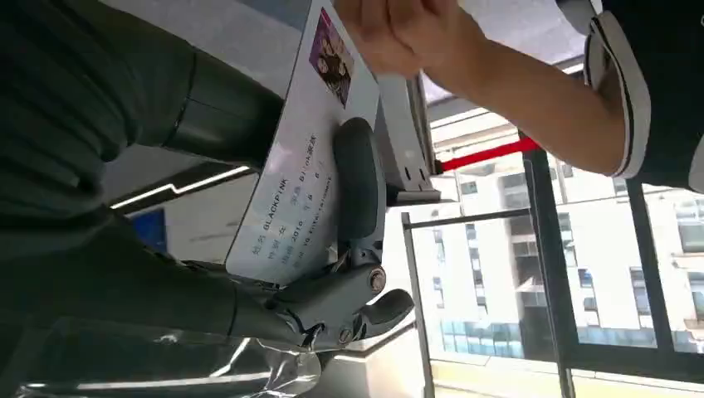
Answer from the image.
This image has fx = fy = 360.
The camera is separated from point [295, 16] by 1.81 m.
